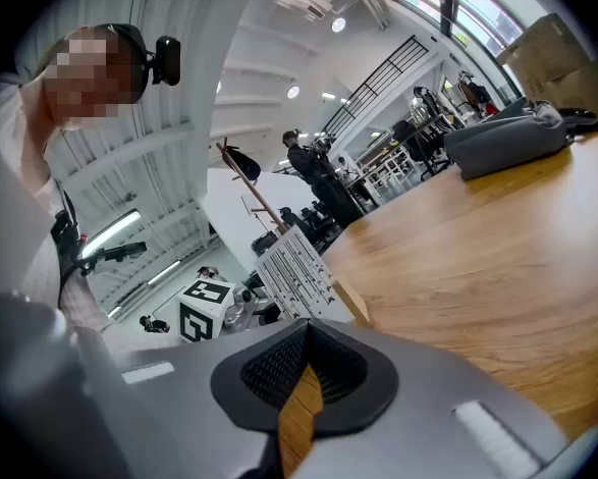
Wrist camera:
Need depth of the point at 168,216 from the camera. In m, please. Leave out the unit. 2.660
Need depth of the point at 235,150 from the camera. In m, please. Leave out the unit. 0.908
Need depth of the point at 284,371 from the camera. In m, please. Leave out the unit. 0.070
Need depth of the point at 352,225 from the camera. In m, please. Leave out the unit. 0.852
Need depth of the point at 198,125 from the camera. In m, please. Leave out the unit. 1.456
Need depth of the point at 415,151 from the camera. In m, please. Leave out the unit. 1.184
